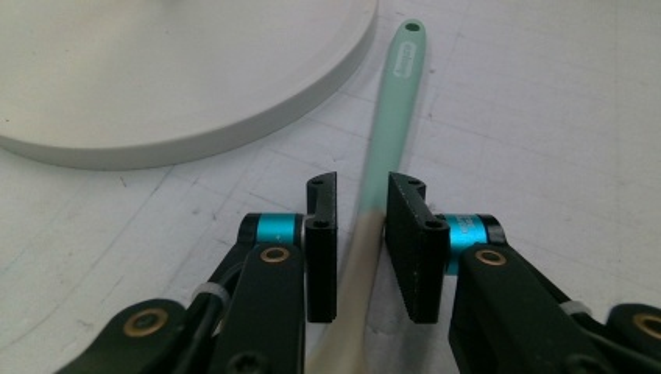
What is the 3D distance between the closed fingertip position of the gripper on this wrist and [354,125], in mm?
39

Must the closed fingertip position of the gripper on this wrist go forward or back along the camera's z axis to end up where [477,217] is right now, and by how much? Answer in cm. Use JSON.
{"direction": "back", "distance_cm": 3.5}

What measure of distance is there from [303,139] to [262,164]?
19 mm

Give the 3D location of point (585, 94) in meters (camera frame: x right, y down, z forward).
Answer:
(0.111, -0.040, 0.146)

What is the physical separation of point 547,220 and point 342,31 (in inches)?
4.38

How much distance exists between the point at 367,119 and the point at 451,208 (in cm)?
4.9

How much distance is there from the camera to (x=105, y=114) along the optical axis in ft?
0.405

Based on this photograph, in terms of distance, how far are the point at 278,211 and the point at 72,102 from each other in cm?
9.0

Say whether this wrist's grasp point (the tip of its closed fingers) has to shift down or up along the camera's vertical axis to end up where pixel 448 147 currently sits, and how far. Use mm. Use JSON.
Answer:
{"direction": "up", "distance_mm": 23}

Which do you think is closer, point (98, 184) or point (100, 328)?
point (100, 328)

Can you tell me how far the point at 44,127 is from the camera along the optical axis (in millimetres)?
120

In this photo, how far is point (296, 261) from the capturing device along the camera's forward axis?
6.5 centimetres

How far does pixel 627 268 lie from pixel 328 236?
101 millimetres

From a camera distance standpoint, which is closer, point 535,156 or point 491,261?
point 491,261

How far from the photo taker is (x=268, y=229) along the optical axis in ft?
0.255

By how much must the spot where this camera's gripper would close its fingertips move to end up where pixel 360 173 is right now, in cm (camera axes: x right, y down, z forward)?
(0.1, -1.2, 1.0)

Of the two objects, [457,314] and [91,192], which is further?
[91,192]

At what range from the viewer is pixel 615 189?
121 mm

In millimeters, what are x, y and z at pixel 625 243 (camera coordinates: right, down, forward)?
(97, 19, 110)

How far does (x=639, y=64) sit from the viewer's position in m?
0.155

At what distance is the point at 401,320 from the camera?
0.321ft

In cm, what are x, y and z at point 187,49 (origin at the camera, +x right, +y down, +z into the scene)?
(-6.1, -5.9, 14.3)

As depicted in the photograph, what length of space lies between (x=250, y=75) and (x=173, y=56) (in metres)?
0.035

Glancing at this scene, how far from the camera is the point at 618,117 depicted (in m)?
0.139

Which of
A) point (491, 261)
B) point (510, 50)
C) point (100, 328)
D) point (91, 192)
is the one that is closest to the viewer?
point (491, 261)

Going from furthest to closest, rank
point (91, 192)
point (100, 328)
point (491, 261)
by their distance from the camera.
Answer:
point (91, 192), point (100, 328), point (491, 261)

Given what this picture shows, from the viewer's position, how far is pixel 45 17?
153 millimetres
